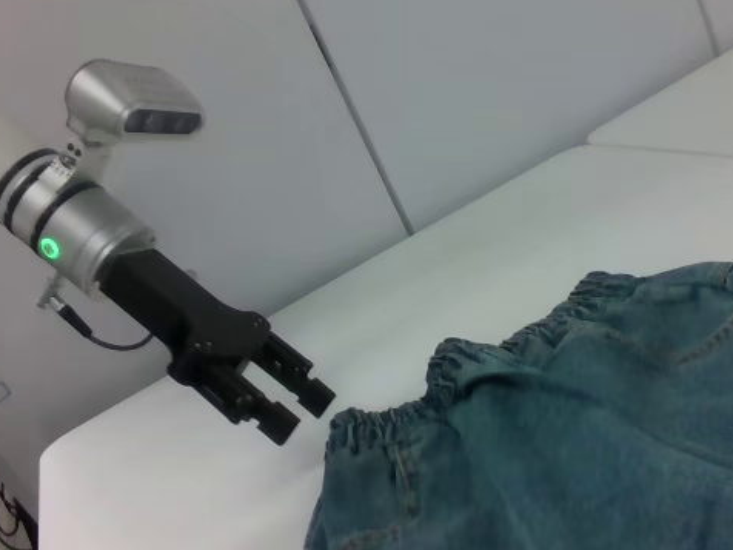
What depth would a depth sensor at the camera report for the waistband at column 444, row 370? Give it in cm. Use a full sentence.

The estimated depth of the waistband at column 444, row 370 from the camera is 51.8 cm.

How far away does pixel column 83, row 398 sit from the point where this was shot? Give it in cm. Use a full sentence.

From the viewpoint of this photo, pixel column 83, row 398 is 89.8 cm away.

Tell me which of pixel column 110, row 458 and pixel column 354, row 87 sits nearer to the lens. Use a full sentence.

Pixel column 110, row 458 and pixel column 354, row 87 differ in depth, and the closer of them is pixel column 110, row 458.

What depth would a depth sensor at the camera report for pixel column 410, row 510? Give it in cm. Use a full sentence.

From the viewpoint of this photo, pixel column 410, row 510 is 47.1 cm away.

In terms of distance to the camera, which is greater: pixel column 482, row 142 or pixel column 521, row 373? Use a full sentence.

Of pixel column 482, row 142 and pixel column 521, row 373, the more remote from the camera is pixel column 482, row 142.

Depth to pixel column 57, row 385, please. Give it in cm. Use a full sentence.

From where the picture was taken, pixel column 57, row 385 is about 88.9 cm away.

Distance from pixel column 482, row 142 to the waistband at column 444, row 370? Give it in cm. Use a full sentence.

distance from the waistband at column 444, row 370 to pixel column 482, row 142 is roughly 46.8 cm

